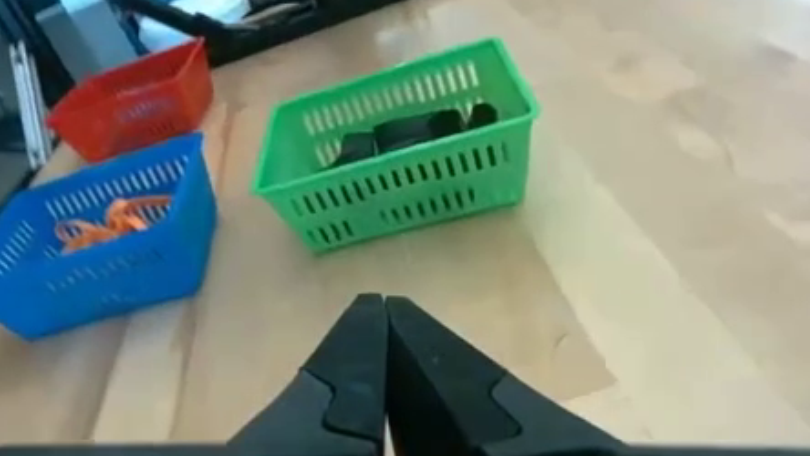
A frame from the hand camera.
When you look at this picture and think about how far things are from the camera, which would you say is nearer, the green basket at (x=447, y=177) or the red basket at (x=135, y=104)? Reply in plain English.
The green basket is closer.

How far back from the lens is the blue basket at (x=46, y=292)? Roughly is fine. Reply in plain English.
It's 341mm away.

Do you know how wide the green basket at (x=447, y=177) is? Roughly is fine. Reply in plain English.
Approximately 148mm.

